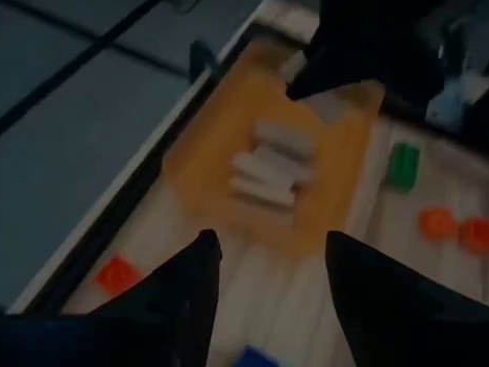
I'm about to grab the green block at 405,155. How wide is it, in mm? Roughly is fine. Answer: around 35mm
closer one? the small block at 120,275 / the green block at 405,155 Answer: the small block
